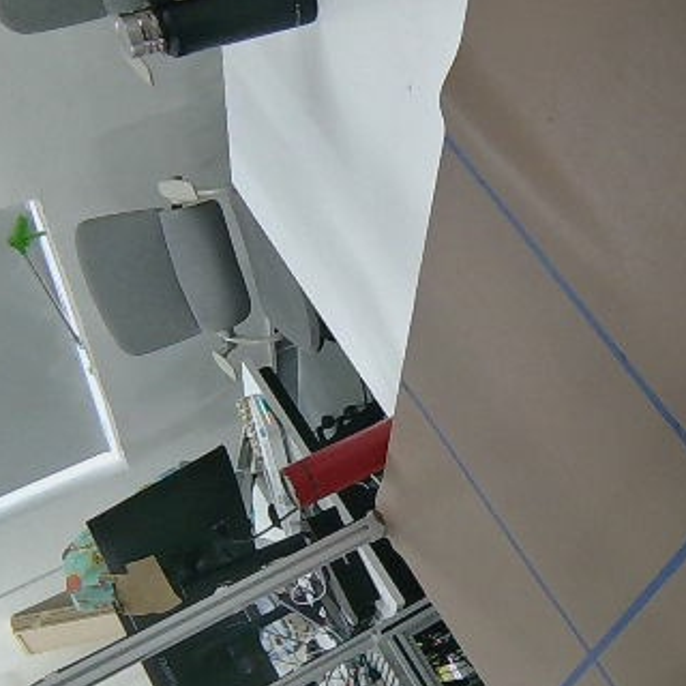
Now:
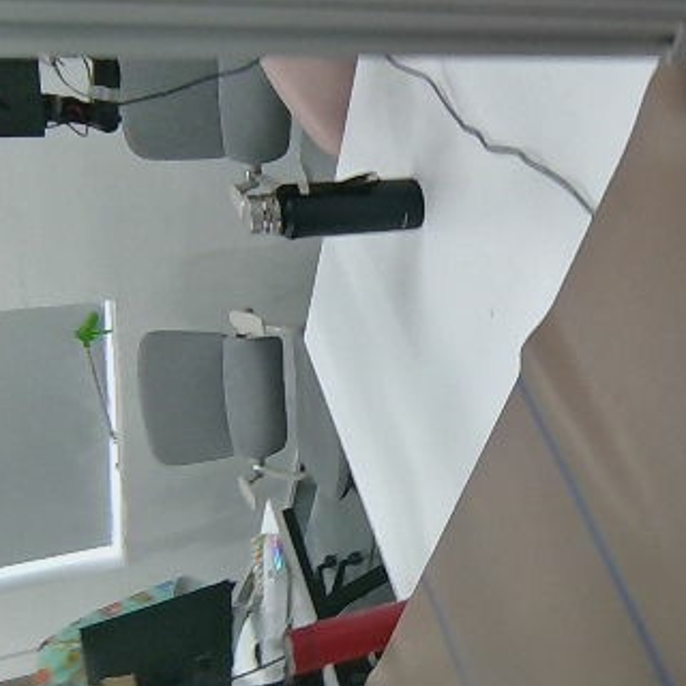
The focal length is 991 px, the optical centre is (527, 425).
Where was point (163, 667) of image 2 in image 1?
[182, 542]
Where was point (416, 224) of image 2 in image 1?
[311, 17]
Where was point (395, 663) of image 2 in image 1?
[398, 476]
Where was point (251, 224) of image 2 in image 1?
[132, 44]
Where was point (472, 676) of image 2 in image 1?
[473, 463]
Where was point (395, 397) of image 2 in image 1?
[336, 211]
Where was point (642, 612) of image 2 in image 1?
[622, 341]
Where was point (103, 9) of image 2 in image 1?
out of view
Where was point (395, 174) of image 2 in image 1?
out of view
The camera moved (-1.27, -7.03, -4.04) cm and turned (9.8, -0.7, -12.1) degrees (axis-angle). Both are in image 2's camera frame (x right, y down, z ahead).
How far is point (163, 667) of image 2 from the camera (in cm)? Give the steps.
Same point in image 1: (182, 542)
Lens distortion: small
Without the rotation = (182, 542) rotated by (-9.8, 0.7, 12.1) degrees = (150, 640)
Parallax in y = 640 - 667 = -27 px
Pixels from centre = 640 - 425 = 215 px
Depth = (focal length · move down - pixels from centre · move ahead) / parallax = (991 · (-7.03) - 215 · (-4.04)) / (-27) = (-6966.73 - (-868.6)) / (-27) = -6098.13 / (-27) = 225.9 cm
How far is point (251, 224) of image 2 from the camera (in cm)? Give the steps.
Same point in image 1: (132, 44)
Lens distortion: small
Without the rotation = (132, 44) rotated by (-9.8, 0.7, 12.1) degrees = (233, 161)
Parallax in y = 161 - 224 = -63 px
Pixels from centre = 161 - 425 = -264 px
Depth = (focal length · move down - pixels from centre · move ahead) / parallax = (991 · (-7.03) - (-264) · (-4.04)) / (-63) = (-6966.73 - 1066.56) / (-63) = -8033.29 / (-63) = 127.5 cm
